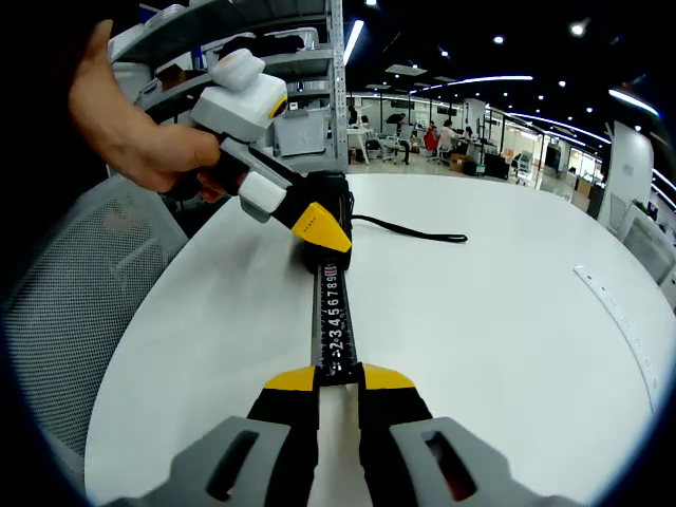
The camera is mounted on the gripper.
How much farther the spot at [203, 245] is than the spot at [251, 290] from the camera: three inches.
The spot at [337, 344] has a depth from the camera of five inches.
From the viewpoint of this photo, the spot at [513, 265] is eight inches away.
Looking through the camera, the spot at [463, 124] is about one hundred seventy-three inches away.
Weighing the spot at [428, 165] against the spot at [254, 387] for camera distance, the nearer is the spot at [254, 387].
